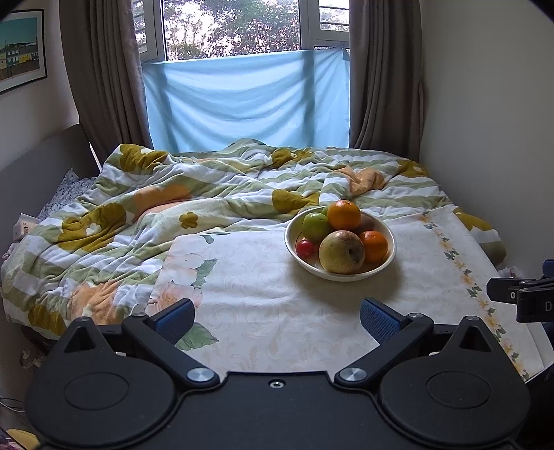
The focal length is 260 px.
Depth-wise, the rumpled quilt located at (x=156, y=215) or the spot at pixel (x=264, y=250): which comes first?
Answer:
The spot at pixel (x=264, y=250) sits closer.
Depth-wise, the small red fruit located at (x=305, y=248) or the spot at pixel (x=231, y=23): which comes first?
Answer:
The small red fruit located at (x=305, y=248) sits closer.
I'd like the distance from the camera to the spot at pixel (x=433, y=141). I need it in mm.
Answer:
Roughly 1145 mm.
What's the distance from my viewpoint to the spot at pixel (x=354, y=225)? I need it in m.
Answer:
Close to 0.414 m.
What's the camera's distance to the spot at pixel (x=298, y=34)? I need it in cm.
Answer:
Roughly 115.5 cm.
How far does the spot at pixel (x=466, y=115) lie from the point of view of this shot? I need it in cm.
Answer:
Around 82.9 cm.
